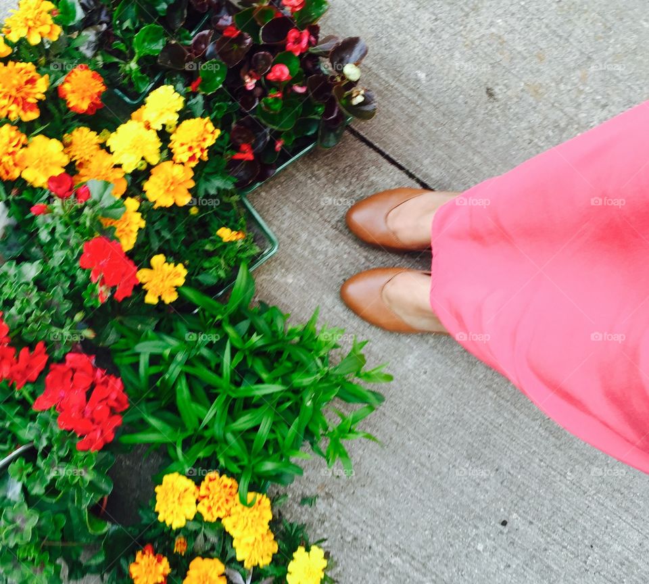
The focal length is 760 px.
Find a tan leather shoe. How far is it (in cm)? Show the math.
Position in the image: (373, 299)
Opposite edges: (355, 275), (404, 332)
Apparent span = sqrt((404 - 355)**2 + (332 - 275)**2) = 75 px
Real span ~ 10.6 cm
Depth = focal length * real span / apparent span = 760 * 10.6 / 75 = 107.4 cm
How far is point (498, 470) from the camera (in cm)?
110.4
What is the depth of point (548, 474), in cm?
110.7
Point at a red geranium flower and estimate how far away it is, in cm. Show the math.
Position in the image: (84, 400)
Opposite edges: (59, 363), (111, 440)
Apparent span = sqrt((111 - 59)**2 + (440 - 363)**2) = 93 px
Real span ~ 9.8 cm
Depth = focal length * real span / apparent span = 760 * 9.8 / 93 = 80.1 cm
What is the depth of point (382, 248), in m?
1.108
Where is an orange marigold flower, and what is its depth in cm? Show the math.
Position in the image: (127, 224)
Opposite edges: (122, 249), (132, 198)
Apparent span = sqrt((132 - 122)**2 + (249 - 198)**2) = 52 px
Real span ~ 5.9 cm
Depth = focal length * real span / apparent span = 760 * 5.9 / 52 = 86.2 cm
